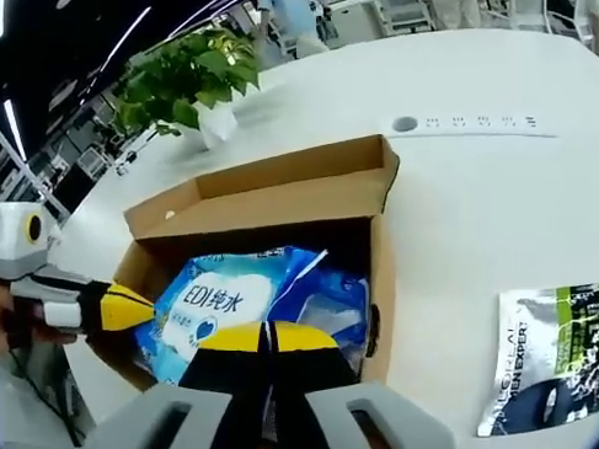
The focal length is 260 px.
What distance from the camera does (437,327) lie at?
177 mm

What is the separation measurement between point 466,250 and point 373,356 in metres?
0.149

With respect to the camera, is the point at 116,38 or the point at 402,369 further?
the point at 116,38

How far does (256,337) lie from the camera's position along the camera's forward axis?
93mm

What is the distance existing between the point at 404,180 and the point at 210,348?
0.276m

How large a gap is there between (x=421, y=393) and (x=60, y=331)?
0.901ft

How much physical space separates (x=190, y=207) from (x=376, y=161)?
272 mm

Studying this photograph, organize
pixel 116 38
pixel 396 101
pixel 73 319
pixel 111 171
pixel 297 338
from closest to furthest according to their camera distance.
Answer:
pixel 297 338 < pixel 73 319 < pixel 396 101 < pixel 111 171 < pixel 116 38

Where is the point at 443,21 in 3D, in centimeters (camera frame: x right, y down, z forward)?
(143.4, -182.3, 157.9)

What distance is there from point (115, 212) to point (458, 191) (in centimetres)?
85.6

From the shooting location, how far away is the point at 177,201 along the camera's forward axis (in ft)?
1.162

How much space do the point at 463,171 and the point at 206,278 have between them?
0.943 feet

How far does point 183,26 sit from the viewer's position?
13.416 ft

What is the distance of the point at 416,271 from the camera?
0.709ft

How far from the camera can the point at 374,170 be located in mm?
282

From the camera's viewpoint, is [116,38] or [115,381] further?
[116,38]

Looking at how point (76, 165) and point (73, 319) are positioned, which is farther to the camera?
point (76, 165)

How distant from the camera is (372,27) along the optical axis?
85.24 inches

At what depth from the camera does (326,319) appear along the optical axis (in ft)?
0.543

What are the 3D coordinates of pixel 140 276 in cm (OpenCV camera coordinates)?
(-19.6, 6.8, 27.7)

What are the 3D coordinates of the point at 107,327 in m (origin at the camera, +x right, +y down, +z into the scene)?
(-0.140, 0.081, 0.144)

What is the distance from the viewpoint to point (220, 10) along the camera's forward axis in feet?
13.352

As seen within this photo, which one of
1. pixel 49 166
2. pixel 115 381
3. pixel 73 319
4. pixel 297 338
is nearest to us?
pixel 297 338
